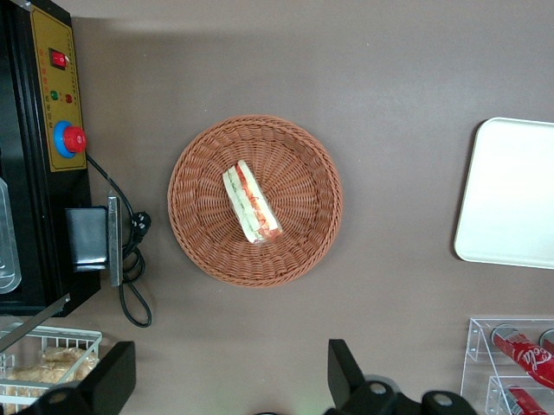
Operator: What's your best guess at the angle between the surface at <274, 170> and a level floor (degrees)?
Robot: 1
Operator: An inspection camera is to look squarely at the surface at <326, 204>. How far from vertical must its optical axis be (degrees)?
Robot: 51
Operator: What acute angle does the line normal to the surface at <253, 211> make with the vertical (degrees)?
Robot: 42
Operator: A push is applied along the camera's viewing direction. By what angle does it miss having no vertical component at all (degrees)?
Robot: 81
